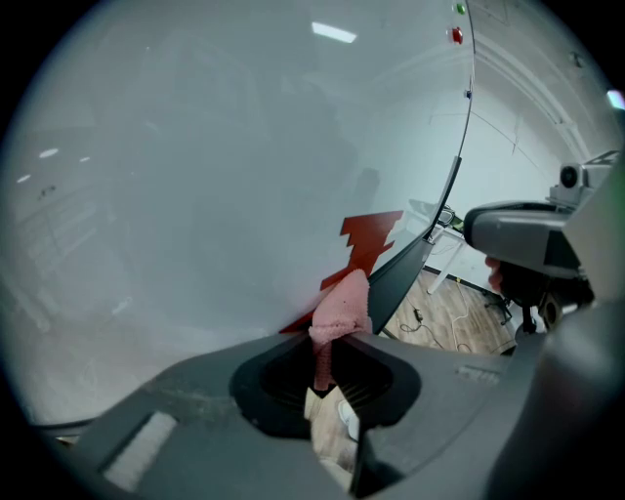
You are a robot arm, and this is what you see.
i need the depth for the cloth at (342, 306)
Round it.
About 10 cm.
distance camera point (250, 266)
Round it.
About 7 cm.
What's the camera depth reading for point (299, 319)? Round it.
About 11 cm.
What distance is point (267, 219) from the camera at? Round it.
About 7 cm.
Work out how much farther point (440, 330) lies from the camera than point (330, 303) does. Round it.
About 93 cm.
